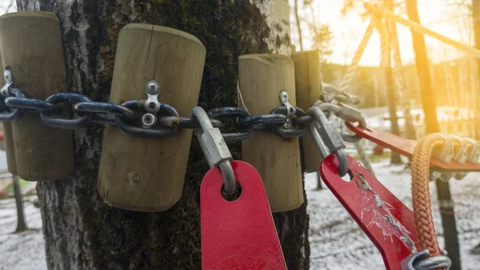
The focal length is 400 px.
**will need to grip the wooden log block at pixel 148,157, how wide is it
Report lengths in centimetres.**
9.4 cm.

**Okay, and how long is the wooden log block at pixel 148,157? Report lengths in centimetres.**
19.7 cm.

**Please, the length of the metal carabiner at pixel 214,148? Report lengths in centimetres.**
9.2 cm.

